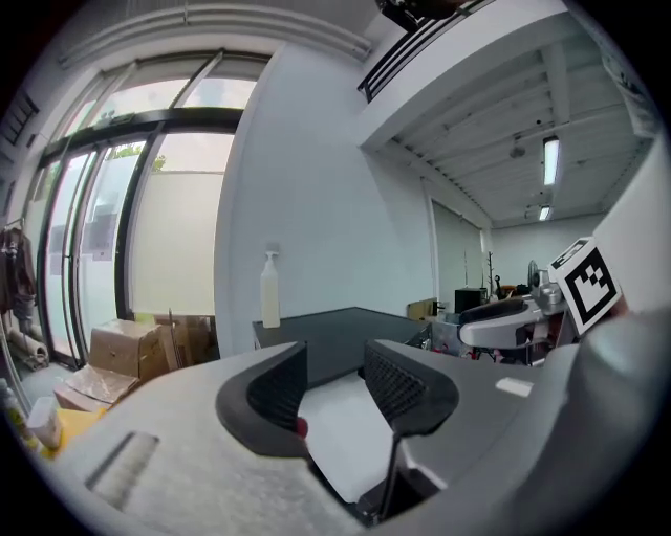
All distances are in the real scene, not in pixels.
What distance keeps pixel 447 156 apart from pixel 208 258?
2985mm

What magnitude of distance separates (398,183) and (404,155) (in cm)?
42.2

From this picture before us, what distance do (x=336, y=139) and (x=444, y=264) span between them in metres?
2.36

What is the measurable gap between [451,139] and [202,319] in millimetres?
3264

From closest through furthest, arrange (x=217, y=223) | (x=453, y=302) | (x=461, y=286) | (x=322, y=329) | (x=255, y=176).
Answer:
(x=322, y=329), (x=217, y=223), (x=255, y=176), (x=453, y=302), (x=461, y=286)

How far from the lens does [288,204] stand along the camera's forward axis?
3.462 feet

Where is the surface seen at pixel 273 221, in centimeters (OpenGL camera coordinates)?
(-42.1, 31.2, -100.3)

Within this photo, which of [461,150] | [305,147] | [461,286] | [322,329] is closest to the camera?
[322,329]

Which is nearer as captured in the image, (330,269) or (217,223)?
(217,223)

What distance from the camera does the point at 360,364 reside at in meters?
0.33

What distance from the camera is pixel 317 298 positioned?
1.12 m

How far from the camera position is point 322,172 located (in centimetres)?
118.8

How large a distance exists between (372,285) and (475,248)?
154.03 inches

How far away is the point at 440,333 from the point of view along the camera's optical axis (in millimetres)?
1396

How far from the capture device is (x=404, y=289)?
5.157 feet

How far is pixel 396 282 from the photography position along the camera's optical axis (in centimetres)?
151.9

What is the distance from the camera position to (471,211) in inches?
115.88

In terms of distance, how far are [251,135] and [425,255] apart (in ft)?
7.05

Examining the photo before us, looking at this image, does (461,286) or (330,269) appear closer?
(330,269)

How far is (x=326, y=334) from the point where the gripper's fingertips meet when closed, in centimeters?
44.8

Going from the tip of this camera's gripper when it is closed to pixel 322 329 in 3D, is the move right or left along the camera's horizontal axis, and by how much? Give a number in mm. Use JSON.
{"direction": "left", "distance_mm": 57}

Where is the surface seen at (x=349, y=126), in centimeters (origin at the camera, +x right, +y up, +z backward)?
(15.0, 152.5, -136.1)

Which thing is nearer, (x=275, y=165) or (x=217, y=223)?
(x=217, y=223)

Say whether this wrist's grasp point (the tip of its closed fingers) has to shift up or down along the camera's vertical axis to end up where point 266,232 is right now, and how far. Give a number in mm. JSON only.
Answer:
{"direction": "up", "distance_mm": 282}

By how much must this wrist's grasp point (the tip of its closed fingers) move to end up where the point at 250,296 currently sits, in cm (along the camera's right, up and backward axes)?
(-54.7, -13.2, -80.7)

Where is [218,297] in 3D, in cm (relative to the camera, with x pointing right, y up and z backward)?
(-70.2, -18.3, -81.4)

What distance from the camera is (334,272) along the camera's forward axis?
1196mm
